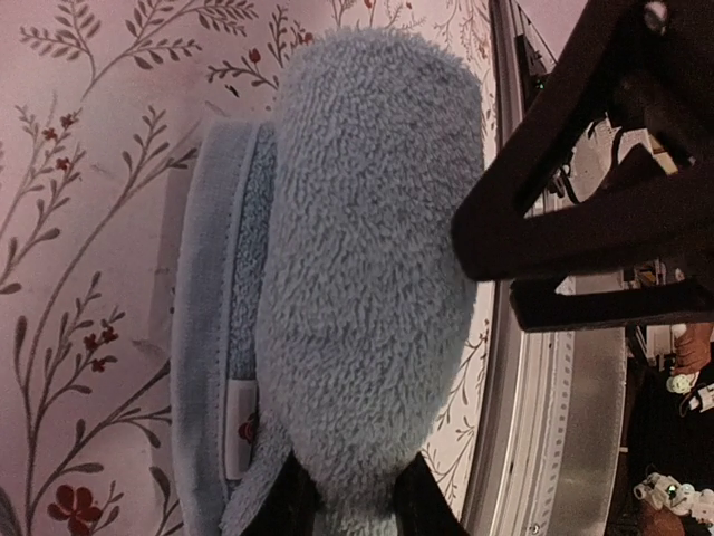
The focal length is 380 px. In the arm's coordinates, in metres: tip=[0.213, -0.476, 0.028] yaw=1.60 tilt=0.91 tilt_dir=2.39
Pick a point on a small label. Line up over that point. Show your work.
Small label: at (241, 399)
Spot straight below the gripper: (290, 429)
Offset right in the image ≈ -0.025 m
Offset up in the image ≈ 0.016 m
Image right, in the arm's axes = (cos(yaw), sin(yaw)) = (cos(1.60), sin(1.60)) = (-0.029, 1.000)
Image up, in the arm's axes = (-sin(yaw), cos(yaw)) = (-1.000, -0.029)
Move = offset right × image right + offset up × image up = -0.025 × (-0.029, 1.000) + 0.016 × (-1.000, -0.029) = (-0.015, -0.025) m
New position = tip + move = (0.213, -0.476) + (-0.015, -0.025) = (0.198, -0.501) m
Distance to move = √((-0.015)² + (-0.025)²) = 0.029 m
Lined up before moving (within 0.02 m)? 0.029 ≥ 0.02, so no
